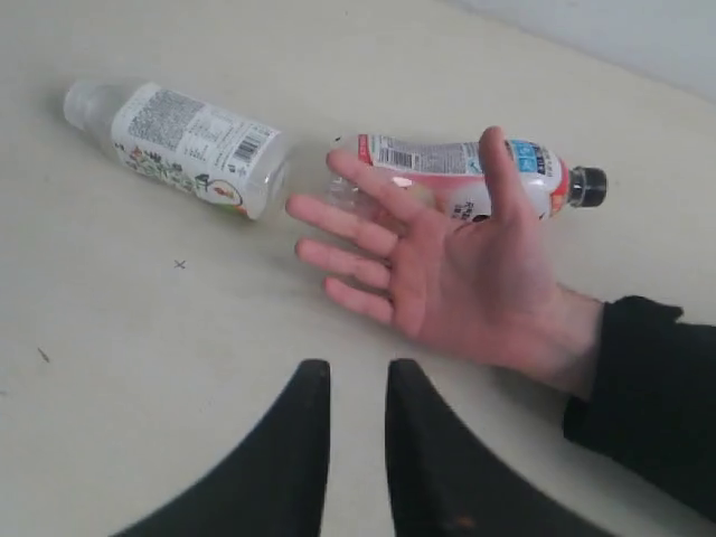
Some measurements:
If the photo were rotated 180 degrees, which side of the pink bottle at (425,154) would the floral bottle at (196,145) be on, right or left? right
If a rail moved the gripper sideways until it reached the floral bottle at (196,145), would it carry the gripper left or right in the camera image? left
